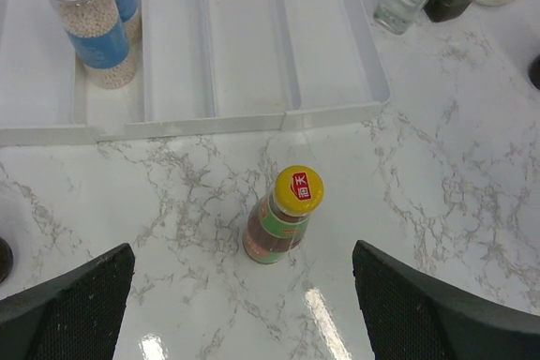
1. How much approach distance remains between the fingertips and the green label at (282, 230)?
81 mm
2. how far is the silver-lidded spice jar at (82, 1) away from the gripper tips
311 mm
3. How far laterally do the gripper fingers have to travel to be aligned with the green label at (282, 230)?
30 mm right
